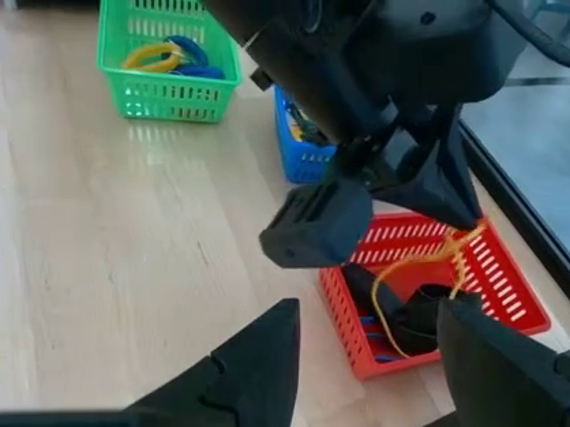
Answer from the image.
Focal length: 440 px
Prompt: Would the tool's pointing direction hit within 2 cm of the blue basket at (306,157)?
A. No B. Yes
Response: A.

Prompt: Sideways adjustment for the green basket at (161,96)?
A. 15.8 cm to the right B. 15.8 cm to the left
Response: B.

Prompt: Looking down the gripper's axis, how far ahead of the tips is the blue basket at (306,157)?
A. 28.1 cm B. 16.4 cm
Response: A.

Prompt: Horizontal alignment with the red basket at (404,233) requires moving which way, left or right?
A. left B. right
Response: B.

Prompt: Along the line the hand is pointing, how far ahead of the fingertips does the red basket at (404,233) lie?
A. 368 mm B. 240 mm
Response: B.

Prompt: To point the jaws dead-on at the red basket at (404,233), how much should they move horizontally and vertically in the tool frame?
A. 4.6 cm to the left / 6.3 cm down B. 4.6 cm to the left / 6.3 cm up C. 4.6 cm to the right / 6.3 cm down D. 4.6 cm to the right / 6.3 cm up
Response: C.

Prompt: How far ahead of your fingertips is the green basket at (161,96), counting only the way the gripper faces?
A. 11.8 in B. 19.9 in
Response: A.

